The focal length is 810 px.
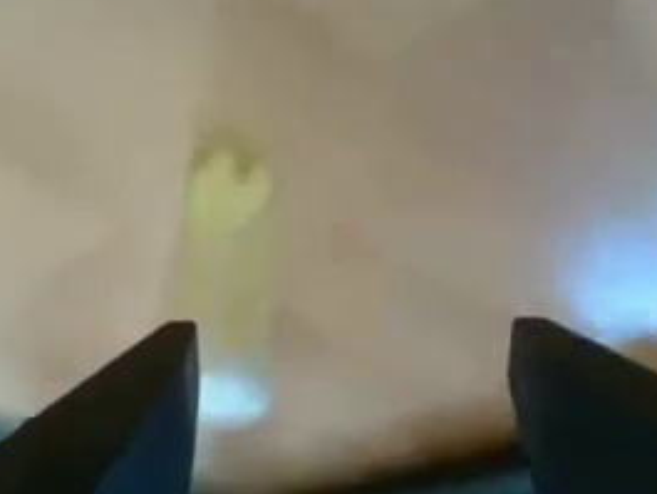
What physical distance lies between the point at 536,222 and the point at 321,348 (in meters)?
0.101

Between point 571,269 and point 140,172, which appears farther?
point 571,269

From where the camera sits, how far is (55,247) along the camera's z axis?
236mm

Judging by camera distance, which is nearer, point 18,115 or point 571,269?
point 18,115

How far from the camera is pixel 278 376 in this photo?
30.9 cm

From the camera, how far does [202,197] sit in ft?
0.678

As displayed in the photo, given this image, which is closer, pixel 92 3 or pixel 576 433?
pixel 576 433

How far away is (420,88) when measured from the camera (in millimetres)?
175

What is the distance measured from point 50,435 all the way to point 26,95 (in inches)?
5.07

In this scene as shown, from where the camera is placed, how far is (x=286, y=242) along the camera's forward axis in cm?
22.9

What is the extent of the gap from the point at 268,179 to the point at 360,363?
0.113 meters

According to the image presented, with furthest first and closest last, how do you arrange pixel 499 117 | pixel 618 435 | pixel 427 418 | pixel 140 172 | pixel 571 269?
pixel 427 418 → pixel 571 269 → pixel 140 172 → pixel 499 117 → pixel 618 435

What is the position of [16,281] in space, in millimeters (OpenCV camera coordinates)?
(-101, 11, 255)

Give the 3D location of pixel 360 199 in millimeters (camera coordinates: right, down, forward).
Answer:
(8, -12, 210)

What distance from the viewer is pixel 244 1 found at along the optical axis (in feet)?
0.510

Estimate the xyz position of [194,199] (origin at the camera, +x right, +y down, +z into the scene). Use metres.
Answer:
(-0.035, -0.012, 0.208)

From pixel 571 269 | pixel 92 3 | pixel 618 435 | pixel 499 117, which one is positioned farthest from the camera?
pixel 571 269

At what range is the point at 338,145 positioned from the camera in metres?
0.191

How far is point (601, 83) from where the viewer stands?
17.2cm

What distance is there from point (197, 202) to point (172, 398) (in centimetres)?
12.6

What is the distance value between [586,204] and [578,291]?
4.7 centimetres

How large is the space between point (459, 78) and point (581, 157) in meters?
0.041

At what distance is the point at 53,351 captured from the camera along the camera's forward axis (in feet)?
0.977
